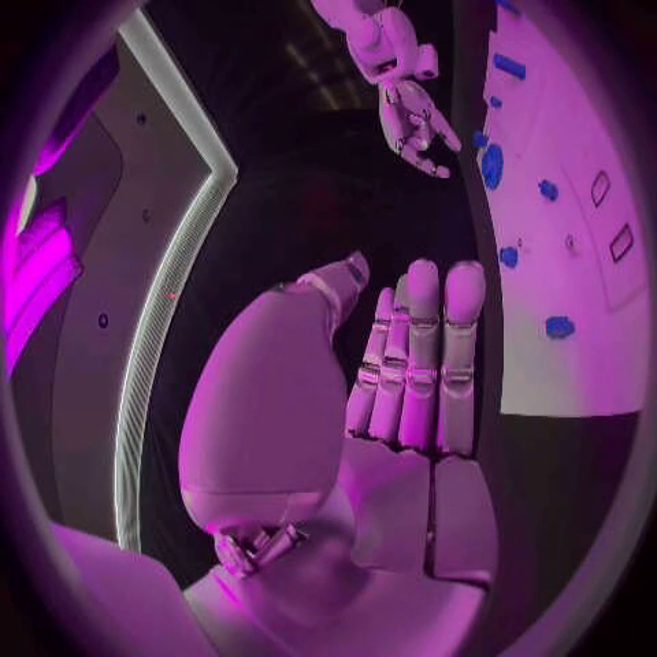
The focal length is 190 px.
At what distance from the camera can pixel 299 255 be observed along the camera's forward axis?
97.9cm

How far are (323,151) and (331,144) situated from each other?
0.269ft

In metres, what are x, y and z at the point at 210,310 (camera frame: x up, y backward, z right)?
(0.100, -1.064, -0.810)

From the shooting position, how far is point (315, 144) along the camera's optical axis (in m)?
1.242

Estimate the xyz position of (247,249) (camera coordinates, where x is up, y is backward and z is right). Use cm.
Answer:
(42.6, -112.4, -57.6)

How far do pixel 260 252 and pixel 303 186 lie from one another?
476 mm

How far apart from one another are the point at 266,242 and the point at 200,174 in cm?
113.6

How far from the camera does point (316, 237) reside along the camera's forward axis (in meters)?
0.974

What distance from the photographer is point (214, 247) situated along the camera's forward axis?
4.133 feet

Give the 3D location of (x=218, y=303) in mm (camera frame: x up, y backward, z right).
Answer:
(134, -1060, -740)

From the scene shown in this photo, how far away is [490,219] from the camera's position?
0.243m

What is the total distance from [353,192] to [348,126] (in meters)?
0.664

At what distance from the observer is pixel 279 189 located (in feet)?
3.976

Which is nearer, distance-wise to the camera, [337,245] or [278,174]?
[337,245]

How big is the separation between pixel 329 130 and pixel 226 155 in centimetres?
108.0

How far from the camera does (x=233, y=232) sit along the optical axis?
1.238 metres

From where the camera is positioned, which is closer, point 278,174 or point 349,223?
point 349,223

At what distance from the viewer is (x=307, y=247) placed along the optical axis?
38.43 inches

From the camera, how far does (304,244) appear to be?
98.9cm

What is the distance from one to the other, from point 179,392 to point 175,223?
3.585 ft
